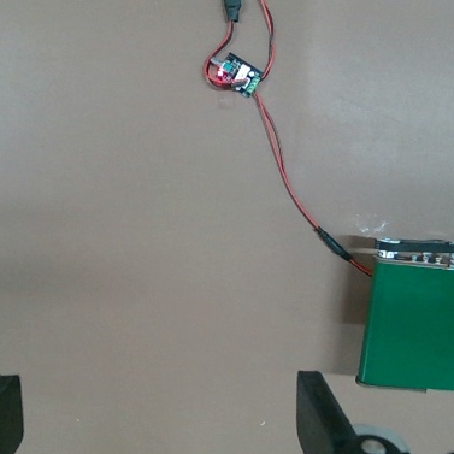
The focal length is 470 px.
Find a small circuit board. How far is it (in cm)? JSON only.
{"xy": [234, 70], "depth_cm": 56.5}
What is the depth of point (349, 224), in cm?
59.9
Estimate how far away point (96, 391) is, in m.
0.626
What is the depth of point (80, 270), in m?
0.605
